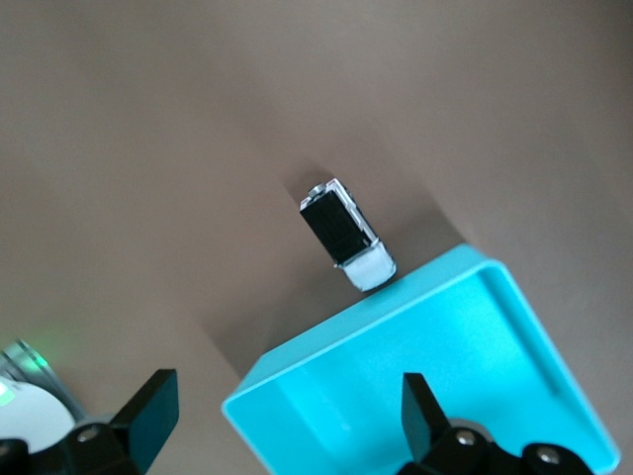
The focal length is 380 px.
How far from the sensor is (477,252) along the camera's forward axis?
1.233ft

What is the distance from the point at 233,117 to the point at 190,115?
2.04 inches

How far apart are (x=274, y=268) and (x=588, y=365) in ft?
1.265

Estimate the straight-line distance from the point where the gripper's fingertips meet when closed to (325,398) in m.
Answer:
0.370

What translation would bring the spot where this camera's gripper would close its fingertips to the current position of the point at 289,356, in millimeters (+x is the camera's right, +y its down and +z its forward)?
(-22, 69, 255)

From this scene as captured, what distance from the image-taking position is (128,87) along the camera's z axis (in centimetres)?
43.8

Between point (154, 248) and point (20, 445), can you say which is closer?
point (20, 445)

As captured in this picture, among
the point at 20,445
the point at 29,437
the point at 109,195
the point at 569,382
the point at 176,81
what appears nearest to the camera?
the point at 20,445

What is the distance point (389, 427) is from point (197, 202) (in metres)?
0.377

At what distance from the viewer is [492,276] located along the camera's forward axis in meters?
0.393

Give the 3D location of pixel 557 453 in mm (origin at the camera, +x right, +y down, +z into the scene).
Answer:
(59, 53, 94)

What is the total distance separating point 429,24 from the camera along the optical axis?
0.378 meters

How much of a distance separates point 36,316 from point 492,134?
0.637 m

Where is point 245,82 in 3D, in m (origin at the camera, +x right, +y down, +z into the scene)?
(-0.080, -0.171, 0.418)

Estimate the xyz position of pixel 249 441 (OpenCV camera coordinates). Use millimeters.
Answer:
(-75, 221, 414)

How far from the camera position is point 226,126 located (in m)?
0.433

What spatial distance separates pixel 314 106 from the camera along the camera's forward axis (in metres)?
0.414

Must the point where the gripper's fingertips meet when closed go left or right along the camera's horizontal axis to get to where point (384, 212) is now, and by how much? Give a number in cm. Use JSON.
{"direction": "right", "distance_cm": 8.5}

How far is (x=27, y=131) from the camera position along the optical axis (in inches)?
18.48

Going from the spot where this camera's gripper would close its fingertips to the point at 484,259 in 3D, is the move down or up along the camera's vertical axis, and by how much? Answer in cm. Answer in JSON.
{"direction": "up", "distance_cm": 4.1}

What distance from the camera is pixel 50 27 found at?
0.433 m

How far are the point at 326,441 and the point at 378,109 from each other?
1.416 feet

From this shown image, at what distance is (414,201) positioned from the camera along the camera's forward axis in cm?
42.5

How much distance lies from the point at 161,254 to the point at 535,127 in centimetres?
45.2

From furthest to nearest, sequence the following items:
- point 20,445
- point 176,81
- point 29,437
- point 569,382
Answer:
point 29,437, point 176,81, point 569,382, point 20,445

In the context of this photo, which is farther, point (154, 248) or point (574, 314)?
point (154, 248)

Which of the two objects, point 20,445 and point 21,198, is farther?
point 21,198
